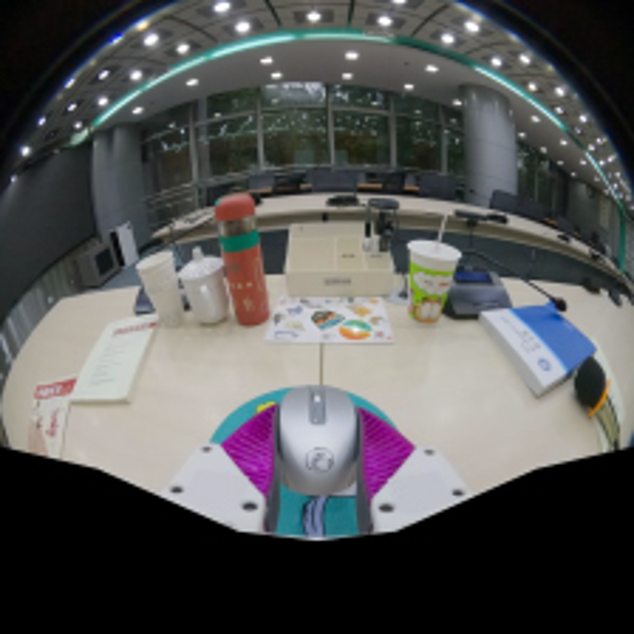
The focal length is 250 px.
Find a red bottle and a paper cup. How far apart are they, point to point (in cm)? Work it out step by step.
Red bottle: at (239, 236), depth ≈ 35.4 cm
Paper cup: at (431, 264), depth ≈ 34.0 cm
Gap across the image ≈ 29.5 cm
Depth gap = 35.4 − 34.0 = 1.4 cm
Total distance = √(gap across the image² + depth gap²) = √(29.5² + 1.4²) = 29.5 cm
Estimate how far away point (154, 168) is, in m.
3.638
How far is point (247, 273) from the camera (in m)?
0.386
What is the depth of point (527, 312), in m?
0.387
